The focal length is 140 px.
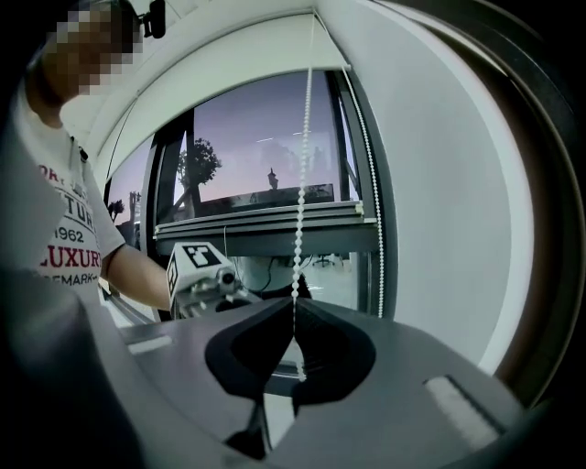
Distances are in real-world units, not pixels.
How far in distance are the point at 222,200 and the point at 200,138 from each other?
0.383m

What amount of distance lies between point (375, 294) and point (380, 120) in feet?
1.627

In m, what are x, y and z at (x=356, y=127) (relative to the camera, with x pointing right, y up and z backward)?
(0.172, 0.295, -0.320)

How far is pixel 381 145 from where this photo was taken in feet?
0.944

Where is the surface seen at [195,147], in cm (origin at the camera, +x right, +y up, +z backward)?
(-50.8, 42.9, -54.4)

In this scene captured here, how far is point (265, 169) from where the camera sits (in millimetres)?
493

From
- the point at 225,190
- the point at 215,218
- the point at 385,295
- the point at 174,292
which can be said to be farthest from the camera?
the point at 225,190

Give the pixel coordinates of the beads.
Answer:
(298, 234)

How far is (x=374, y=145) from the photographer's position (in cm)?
29.1

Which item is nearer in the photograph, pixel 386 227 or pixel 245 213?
pixel 386 227

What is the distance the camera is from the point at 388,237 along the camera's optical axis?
11.40 inches

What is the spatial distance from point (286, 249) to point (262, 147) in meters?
0.418

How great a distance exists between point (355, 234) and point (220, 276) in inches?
12.32

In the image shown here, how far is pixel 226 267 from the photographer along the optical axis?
19.5cm

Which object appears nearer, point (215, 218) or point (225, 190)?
point (215, 218)

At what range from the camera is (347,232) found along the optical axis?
1.126ft

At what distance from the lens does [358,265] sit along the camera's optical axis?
0.511m

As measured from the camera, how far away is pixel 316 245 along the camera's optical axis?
357 mm
